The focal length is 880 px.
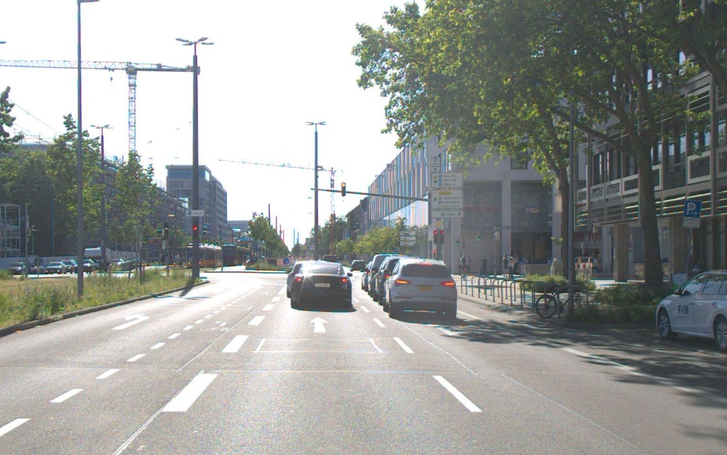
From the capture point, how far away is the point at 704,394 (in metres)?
10.7

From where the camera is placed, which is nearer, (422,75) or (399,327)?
(399,327)

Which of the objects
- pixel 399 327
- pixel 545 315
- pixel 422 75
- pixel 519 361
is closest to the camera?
pixel 519 361

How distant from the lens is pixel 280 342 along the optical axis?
54.1ft

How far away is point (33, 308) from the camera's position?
1948 centimetres

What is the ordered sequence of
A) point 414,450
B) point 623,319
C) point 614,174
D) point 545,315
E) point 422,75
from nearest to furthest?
point 414,450
point 623,319
point 545,315
point 422,75
point 614,174

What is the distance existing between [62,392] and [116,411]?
1.54 metres

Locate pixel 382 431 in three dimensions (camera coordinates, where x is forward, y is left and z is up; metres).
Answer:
(7.93, -0.17, -1.77)

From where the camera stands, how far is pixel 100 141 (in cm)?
2956

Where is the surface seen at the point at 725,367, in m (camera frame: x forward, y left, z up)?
(13.84, -5.64, -2.08)

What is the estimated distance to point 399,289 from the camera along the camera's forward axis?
80.0 feet

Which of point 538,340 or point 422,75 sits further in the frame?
point 422,75

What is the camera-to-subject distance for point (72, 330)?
715 inches

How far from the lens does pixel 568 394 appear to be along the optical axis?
10448mm

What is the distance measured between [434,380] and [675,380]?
3367 mm

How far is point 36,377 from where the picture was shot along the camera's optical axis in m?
11.1

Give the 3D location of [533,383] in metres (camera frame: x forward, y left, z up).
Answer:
(11.44, -2.21, -1.93)

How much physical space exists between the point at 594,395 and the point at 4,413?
21.4 ft

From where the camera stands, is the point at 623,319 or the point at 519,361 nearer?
the point at 519,361

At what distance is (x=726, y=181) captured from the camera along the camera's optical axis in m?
34.4

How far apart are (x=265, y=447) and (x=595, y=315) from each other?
1728cm

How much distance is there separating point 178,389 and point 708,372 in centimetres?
780

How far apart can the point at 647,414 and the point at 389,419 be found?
271 centimetres
